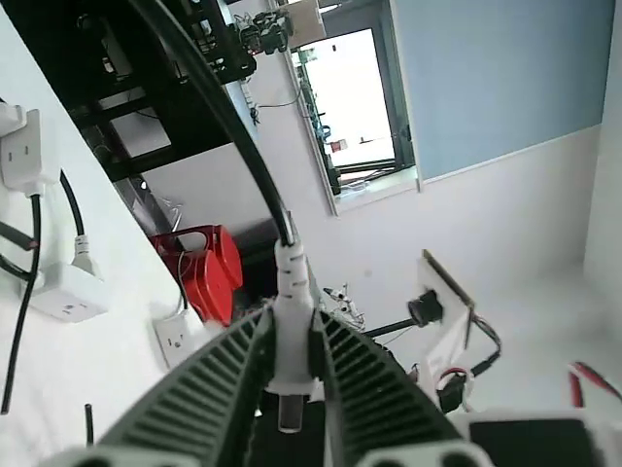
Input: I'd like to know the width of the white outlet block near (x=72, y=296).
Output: 3.3 cm
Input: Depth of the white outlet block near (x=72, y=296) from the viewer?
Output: 27.5 cm
